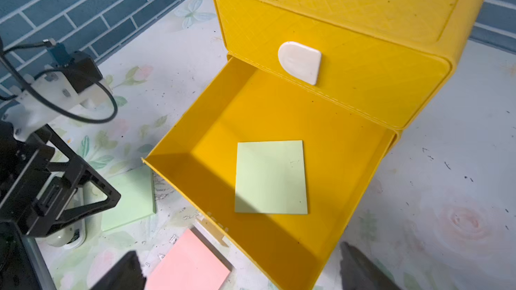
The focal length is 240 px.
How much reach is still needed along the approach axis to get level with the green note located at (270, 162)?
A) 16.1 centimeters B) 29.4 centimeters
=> A
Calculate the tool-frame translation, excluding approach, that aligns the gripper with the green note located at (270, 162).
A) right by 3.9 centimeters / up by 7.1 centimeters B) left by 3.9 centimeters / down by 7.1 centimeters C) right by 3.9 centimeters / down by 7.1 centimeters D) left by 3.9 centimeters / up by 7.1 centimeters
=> C
